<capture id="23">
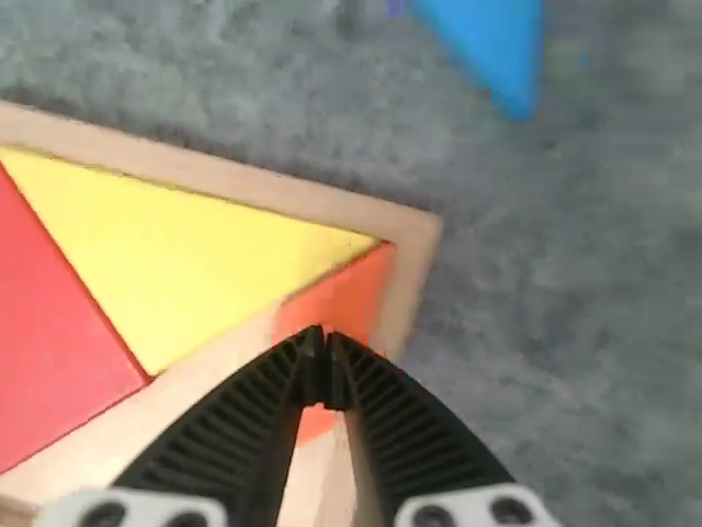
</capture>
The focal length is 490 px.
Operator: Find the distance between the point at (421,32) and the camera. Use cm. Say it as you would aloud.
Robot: Thirteen centimetres.
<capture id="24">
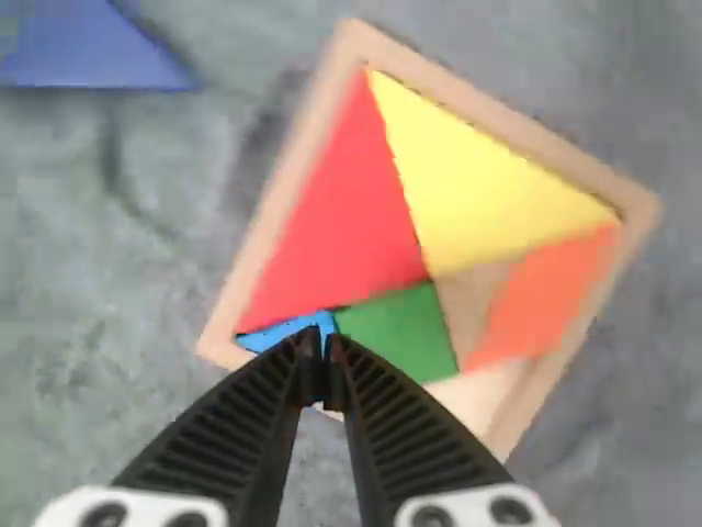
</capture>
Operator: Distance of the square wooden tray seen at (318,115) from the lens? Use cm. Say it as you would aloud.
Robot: Sixteen centimetres.
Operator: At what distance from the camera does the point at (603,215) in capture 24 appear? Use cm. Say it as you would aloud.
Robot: Seventeen centimetres.
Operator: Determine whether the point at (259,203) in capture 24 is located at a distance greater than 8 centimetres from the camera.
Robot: Yep.
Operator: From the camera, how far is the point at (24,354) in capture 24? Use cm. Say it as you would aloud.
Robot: Seventeen centimetres.
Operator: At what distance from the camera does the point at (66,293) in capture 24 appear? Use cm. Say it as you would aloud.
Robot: Seventeen centimetres.
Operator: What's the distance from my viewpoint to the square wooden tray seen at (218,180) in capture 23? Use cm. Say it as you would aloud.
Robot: Twelve centimetres.
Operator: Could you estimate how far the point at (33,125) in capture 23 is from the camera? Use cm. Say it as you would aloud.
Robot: Twelve centimetres.
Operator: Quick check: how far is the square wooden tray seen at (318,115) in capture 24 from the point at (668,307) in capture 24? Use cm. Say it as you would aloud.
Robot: Fifteen centimetres.
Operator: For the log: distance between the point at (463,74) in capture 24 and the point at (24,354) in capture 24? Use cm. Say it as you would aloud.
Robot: Eighteen centimetres.
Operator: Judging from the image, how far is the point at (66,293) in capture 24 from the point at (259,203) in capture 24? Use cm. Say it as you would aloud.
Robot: Seven centimetres.
